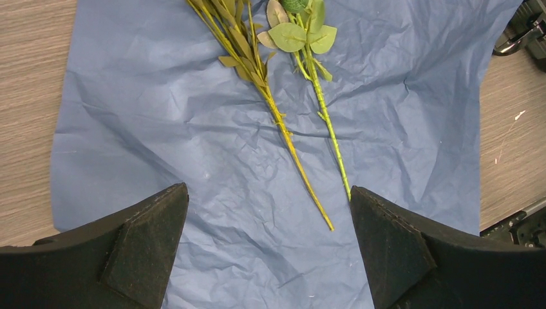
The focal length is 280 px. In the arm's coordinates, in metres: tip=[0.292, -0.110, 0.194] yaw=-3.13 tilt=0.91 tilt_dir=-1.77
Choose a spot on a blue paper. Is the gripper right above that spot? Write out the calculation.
Blue paper: at (165, 122)
Spot straight below the gripper: (229, 173)
Error right in the image ≈ -0.068 m
Error up in the image ≈ 0.057 m
Image right, in the arm's axes = (cos(yaw), sin(yaw)) = (cos(-3.13), sin(-3.13)) = (-1.000, -0.012)
Image up, in the arm's axes = (-sin(yaw), cos(yaw)) = (0.012, -1.000)
Move = error right * image right + error up * image up = -0.068 * (-1.000, -0.012) + 0.057 * (0.012, -1.000) = (0.069, -0.056) m
New position = tip + move = (0.292, -0.110) + (0.069, -0.056) = (0.361, -0.166) m
Length of the move = sqrt(0.069^2 + (-0.056)^2) = 0.089 m
Lined up (within 0.02 m)? 0.089 >= 0.02, so no
